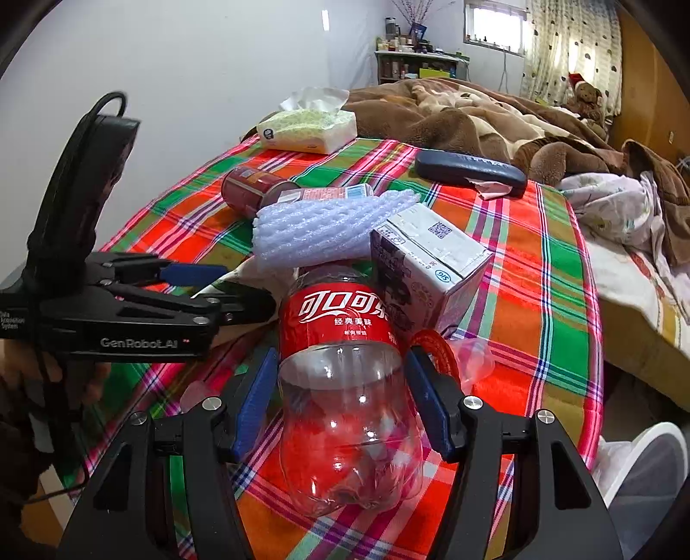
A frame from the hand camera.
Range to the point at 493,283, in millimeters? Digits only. 184
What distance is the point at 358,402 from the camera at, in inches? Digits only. 3.5
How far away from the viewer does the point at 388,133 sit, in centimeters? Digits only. 43.7
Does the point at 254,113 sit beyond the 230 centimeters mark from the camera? no
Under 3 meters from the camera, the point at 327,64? yes
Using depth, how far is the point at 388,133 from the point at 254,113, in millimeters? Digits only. 1033
